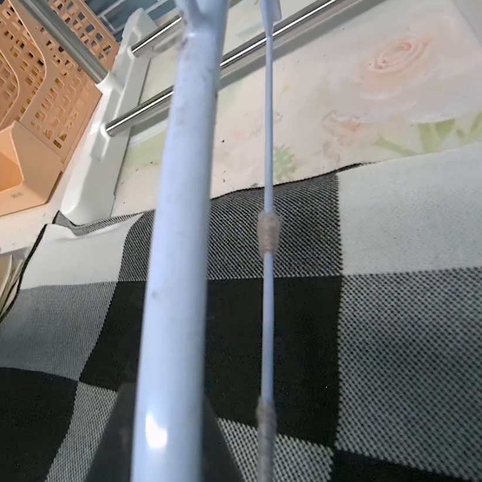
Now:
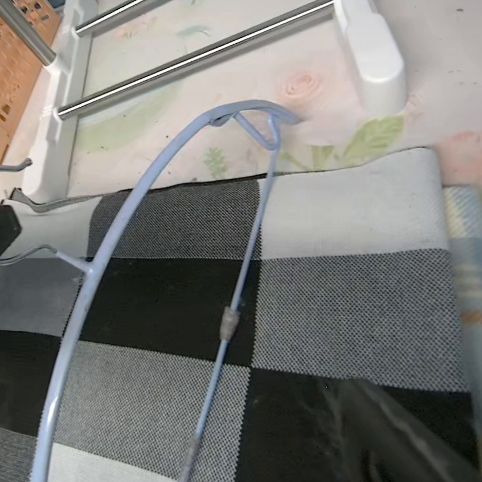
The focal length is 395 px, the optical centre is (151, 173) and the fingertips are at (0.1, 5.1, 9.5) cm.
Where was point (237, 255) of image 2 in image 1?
[306, 270]
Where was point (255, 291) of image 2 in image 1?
[335, 322]
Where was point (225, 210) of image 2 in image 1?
[290, 213]
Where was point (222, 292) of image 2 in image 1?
[283, 324]
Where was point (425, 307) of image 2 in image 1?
out of view
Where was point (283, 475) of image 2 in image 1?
out of view
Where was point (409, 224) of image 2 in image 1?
out of view
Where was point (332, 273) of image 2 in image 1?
[472, 295]
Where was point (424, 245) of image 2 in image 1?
out of view
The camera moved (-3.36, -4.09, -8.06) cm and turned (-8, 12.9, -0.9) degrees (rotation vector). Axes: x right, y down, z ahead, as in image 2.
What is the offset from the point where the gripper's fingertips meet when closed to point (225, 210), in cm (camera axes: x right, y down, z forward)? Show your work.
Same point in image 1: (290, 213)
Lens distortion: small
Corrected for the turn = (290, 213) rotated by (8, -12.9, 0.9) degrees = (195, 158)
Disparity in y = 158 - 210 = -52 px
Pixels from centre = 158 - 173 = -15 px
Depth = (focal length · move down - pixels from centre · move ahead) / disparity = (395 · (-4.09) - (-15) · (-8.06)) / (-52) = (-1615.55 - 120.9) / (-52) = -1736.45 / (-52) = 33.4 cm
Right of the camera = (x - centre x) · depth / focal length = (225 - 151) · 33.4 / 395 = 6.3 cm
Down from the camera = (y - centre y) · depth / focal length = (210 - 173) · 33.4 / 395 = 3.1 cm
Offset = (right, down, depth) - fingertips = (6.3, 3.1, 33.4) - (0.1, 5.1, 9.5) = (6.2, -2.0, 23.9) cm
Is that point where the fingertips would close? no
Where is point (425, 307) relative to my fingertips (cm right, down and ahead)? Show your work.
Same point in image 1: out of view, so can't triangulate
Depth ≈ 23.6 cm
Right of the camera ≈ 16.4 cm
Down from the camera ≈ 7.5 cm
Offset = (right, down, depth) - fingertips = (16.4, 7.5, 23.6) - (0.1, 5.1, 9.5) = (16.3, 2.4, 14.1) cm
Is that point where the fingertips would close? no
